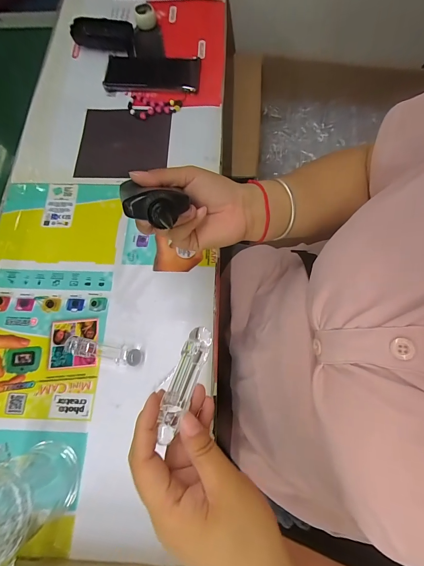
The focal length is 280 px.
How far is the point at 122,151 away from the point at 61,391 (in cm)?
38.4

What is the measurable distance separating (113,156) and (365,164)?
38.7 centimetres

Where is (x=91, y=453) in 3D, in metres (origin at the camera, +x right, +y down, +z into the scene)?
(-0.140, 0.199, 0.326)

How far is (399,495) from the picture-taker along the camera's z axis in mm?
178

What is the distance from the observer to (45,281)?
0.390 metres

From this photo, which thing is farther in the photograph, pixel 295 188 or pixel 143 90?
pixel 143 90

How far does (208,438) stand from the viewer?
0.648 feet

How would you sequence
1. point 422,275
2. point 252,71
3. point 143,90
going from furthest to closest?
point 252,71, point 143,90, point 422,275

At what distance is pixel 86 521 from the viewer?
0.302 m

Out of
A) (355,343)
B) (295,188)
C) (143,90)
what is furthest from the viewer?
(143,90)

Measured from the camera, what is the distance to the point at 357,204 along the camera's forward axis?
0.334 meters

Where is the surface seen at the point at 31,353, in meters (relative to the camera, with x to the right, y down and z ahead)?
(-0.233, 0.091, 0.361)

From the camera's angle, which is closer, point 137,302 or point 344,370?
point 344,370

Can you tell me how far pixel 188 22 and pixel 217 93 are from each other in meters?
0.202

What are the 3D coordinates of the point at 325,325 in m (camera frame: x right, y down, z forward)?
(0.101, 0.038, 0.250)

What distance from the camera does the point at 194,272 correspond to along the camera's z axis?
1.277 ft

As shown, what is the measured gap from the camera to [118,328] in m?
0.369

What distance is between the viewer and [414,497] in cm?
17.2

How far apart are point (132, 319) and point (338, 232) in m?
0.270

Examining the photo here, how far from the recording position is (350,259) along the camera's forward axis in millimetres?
244

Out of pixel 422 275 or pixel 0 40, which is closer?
pixel 422 275

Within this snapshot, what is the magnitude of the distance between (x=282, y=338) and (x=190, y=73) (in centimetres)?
47.9

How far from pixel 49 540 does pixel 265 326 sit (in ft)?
1.122
